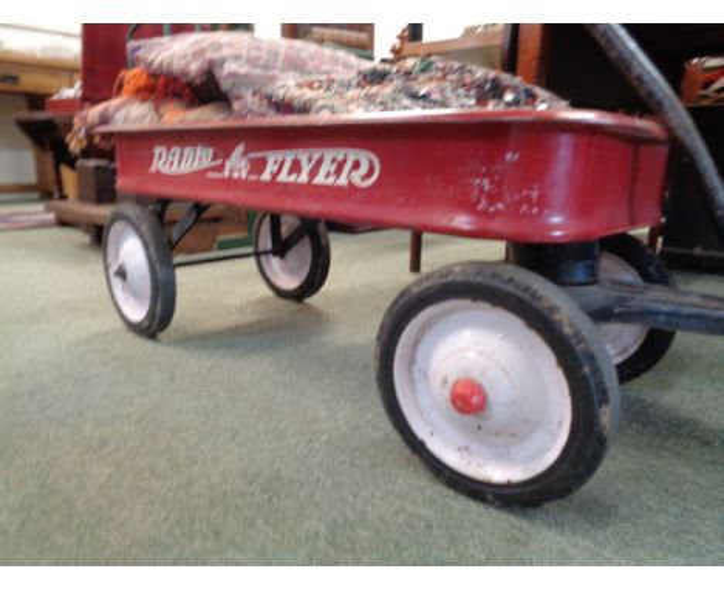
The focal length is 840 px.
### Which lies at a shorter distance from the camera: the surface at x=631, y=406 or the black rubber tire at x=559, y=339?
black rubber tire at x=559, y=339

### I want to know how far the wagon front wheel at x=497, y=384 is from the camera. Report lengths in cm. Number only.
88.6

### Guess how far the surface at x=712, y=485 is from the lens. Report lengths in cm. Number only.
93.8

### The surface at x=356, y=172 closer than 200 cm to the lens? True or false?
True.

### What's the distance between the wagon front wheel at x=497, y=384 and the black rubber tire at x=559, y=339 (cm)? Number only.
9.9

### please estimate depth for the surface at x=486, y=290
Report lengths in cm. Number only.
84.8

